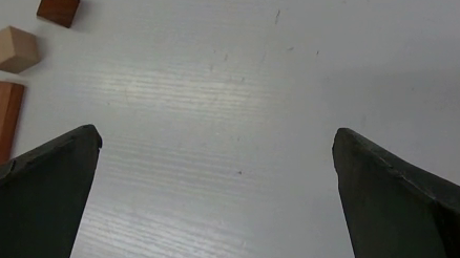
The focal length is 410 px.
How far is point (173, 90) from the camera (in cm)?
33.5
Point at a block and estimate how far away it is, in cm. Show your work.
Position in the image: (12, 49)
Edges: (9, 26), (16, 73)
Size in pixels = sqrt((16 - 9)**2 + (73 - 26)**2) = 48 px
Real size ~ 4.4 cm
Distance from the camera = focal length * real size / size in pixels = 410 * 4.4 / 48 = 37.6 cm
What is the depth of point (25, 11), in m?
0.397
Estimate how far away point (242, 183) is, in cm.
30.5
